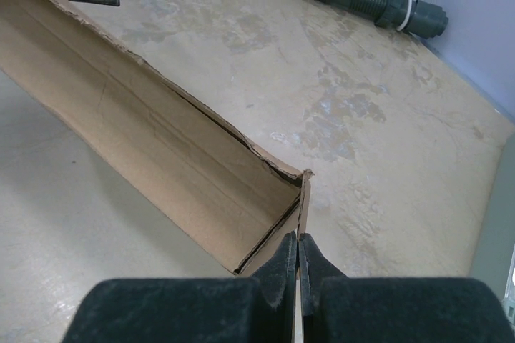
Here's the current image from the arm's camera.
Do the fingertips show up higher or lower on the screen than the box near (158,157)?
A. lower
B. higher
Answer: A
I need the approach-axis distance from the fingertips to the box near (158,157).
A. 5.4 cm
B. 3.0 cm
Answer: A
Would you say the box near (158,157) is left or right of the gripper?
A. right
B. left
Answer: B
